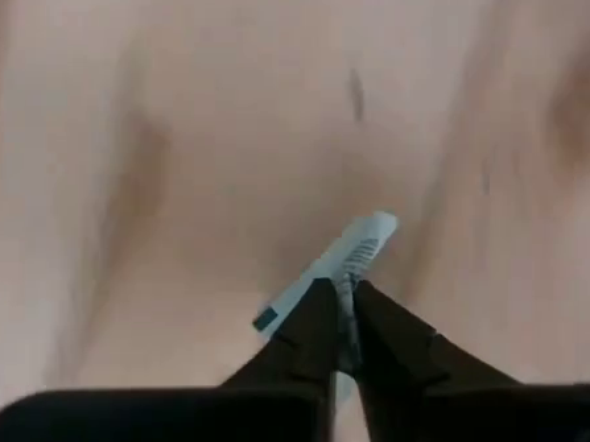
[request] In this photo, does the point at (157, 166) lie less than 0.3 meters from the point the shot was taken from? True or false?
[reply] True.
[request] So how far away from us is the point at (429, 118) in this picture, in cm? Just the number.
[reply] 10.7
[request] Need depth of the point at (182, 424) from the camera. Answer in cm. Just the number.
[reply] 3.6
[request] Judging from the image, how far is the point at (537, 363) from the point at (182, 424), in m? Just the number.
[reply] 0.103
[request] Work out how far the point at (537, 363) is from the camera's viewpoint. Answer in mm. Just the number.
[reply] 107
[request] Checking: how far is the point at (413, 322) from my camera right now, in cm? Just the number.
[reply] 7.9
